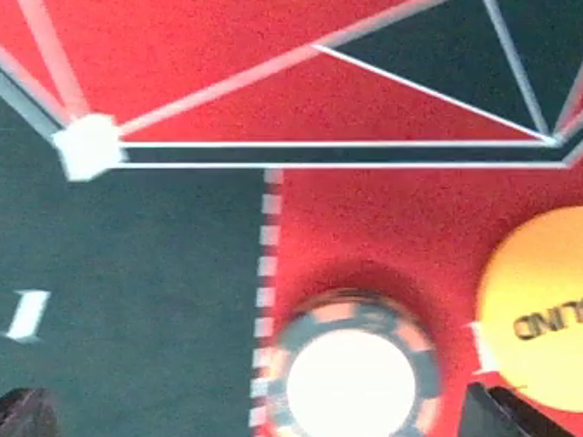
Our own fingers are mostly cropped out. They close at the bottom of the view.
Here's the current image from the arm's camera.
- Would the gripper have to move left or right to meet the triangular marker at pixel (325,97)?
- right
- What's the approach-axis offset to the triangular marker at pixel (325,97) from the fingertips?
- 84 mm
